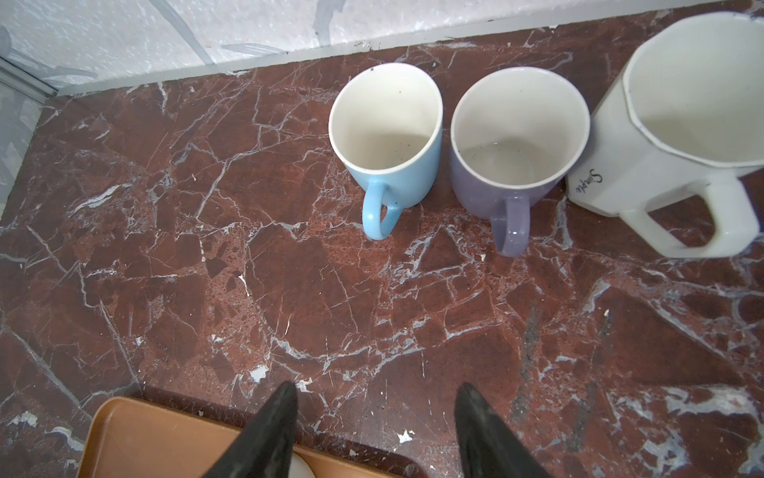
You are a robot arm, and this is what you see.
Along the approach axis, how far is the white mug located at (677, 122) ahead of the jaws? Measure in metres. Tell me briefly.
Approx. 0.142 meters.
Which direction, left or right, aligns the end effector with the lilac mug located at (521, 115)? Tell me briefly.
Hmm, right.
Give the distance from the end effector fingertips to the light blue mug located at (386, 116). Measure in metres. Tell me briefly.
Around 0.214 meters, I'd say.
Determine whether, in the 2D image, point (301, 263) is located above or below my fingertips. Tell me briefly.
Point (301, 263) appears above the fingertips in the 2D image.
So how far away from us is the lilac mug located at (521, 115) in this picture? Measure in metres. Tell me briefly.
The lilac mug located at (521, 115) sits about 0.223 meters away.
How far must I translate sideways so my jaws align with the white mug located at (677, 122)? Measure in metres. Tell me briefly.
Roughly 0.220 meters right for the white mug located at (677, 122).
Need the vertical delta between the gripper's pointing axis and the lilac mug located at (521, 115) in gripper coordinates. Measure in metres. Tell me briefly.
Looks like 0.075 meters up.
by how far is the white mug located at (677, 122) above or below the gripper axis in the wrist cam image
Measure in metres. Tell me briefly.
Go 0.073 meters up.
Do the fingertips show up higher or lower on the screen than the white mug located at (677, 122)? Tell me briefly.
The fingertips are lower in the picture.
